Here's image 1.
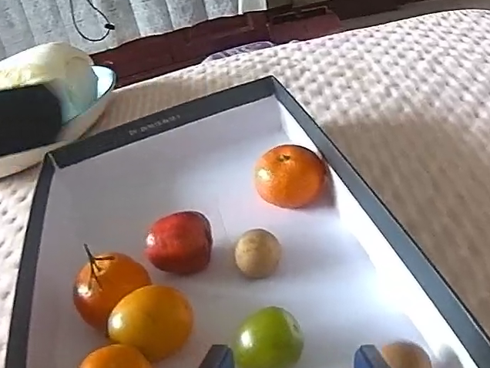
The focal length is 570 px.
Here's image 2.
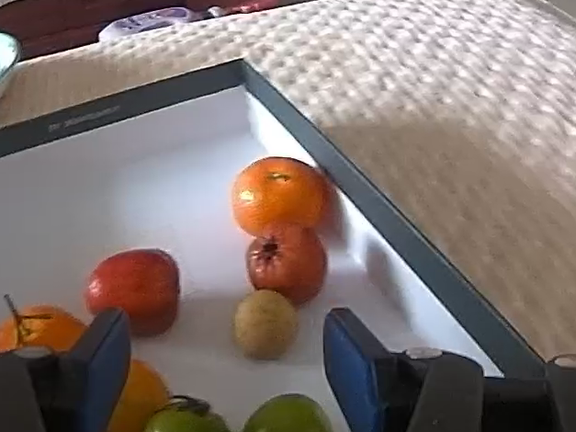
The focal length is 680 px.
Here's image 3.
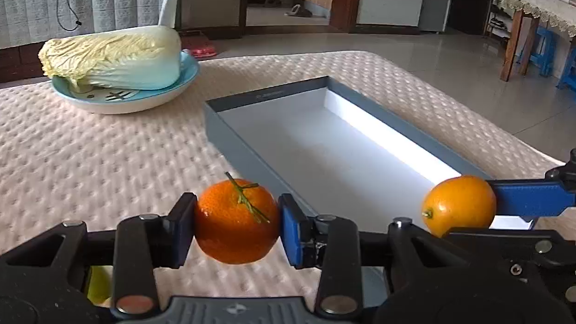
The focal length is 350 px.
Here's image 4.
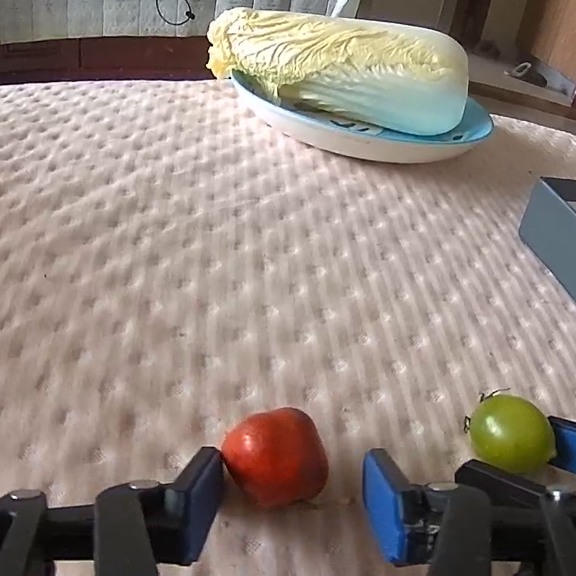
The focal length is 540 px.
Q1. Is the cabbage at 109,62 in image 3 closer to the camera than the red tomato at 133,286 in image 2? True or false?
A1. False

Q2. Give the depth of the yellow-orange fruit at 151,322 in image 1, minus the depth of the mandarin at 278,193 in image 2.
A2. -3.9 centimetres

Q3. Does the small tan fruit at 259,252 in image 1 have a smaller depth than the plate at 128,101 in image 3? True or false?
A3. True

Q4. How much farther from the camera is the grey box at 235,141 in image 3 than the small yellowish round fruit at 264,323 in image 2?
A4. 7.4 centimetres

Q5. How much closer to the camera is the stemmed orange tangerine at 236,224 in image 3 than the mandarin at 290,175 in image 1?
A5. 18.6 centimetres

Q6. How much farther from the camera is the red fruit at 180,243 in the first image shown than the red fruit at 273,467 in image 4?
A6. 13.1 centimetres

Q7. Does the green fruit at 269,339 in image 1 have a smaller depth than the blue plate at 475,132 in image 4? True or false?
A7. True

